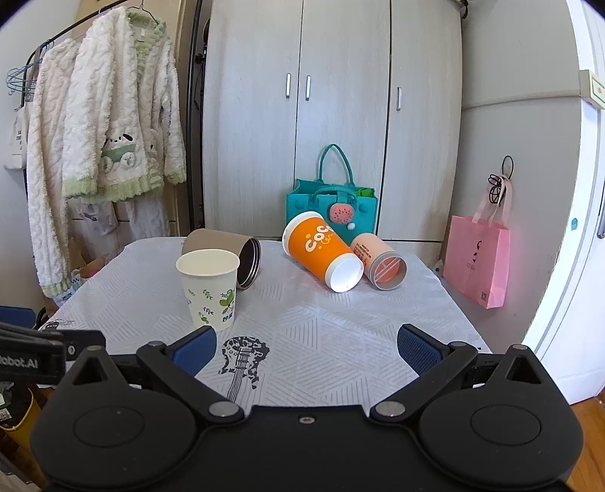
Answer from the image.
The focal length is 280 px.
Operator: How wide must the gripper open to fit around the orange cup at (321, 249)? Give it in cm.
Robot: 7.0 cm
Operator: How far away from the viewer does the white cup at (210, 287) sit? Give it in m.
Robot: 0.276 m
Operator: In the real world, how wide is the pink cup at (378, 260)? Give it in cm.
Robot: 5.6 cm
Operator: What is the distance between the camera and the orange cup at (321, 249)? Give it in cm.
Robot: 40.6 cm
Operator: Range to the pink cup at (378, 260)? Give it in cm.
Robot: 40.1 cm
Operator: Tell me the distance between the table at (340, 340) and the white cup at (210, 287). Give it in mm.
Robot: 153 mm
